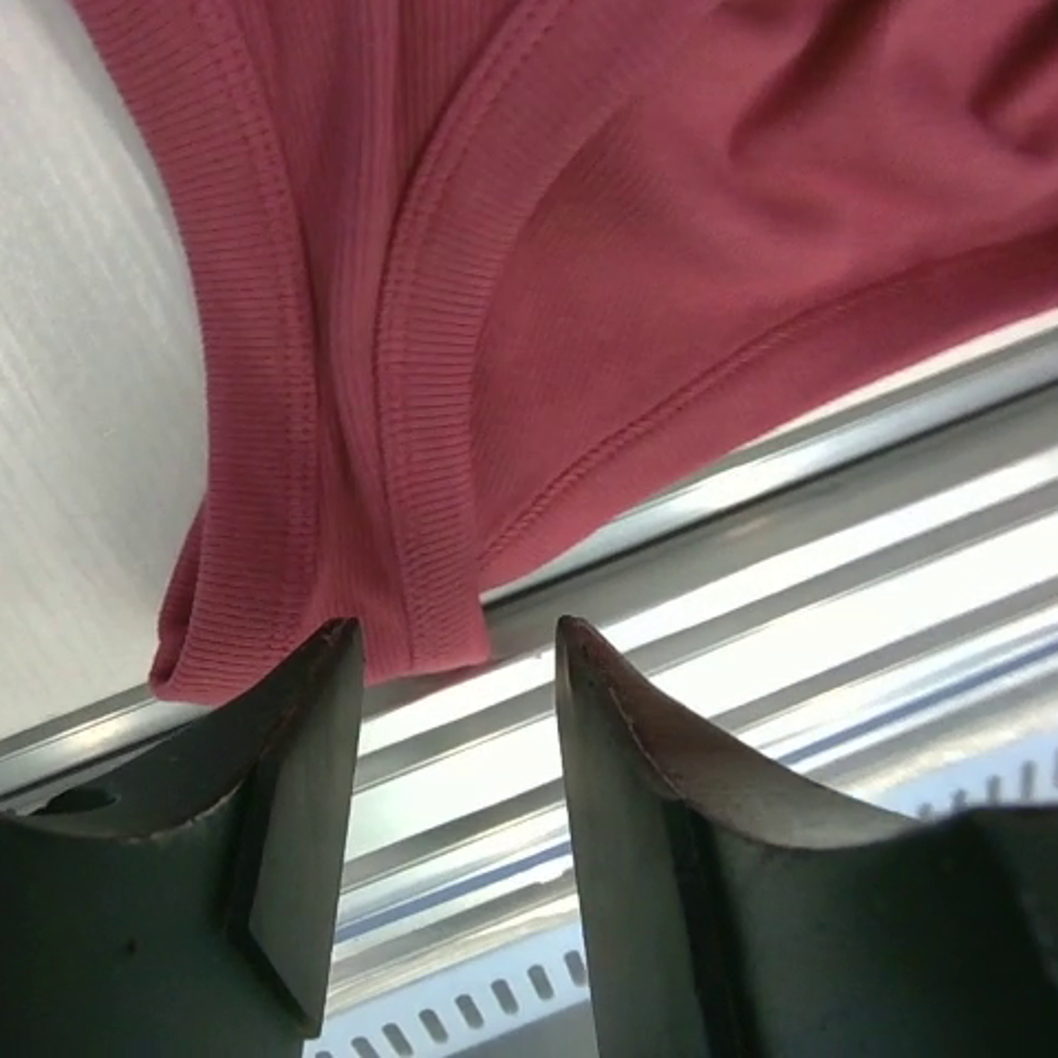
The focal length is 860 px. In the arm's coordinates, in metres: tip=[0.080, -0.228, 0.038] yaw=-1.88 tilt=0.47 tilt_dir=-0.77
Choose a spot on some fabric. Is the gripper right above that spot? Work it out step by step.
Fabric: at (530, 254)
Spot straight below the gripper: (437, 595)
Gap right in the image ≈ 0.018 m
Gap up in the image ≈ 0.060 m
Image right, in the arm's axes = (cos(yaw), sin(yaw)) = (cos(-1.88), sin(-1.88)) = (-0.304, -0.953)
Image up, in the arm's axes = (-sin(yaw), cos(yaw)) = (0.953, -0.304)
Move = gap right × image right + gap up × image up = 0.018 × (-0.304, -0.953) + 0.060 × (0.953, -0.304) = (0.052, -0.035) m
Goal = tip + move = (0.080, -0.228) + (0.052, -0.035) = (0.132, -0.263) m
Length of the move = √(0.052² + (-0.035)²) = 0.063 m
Lined up (within 0.02 m)? 0.063 ≥ 0.02, so no
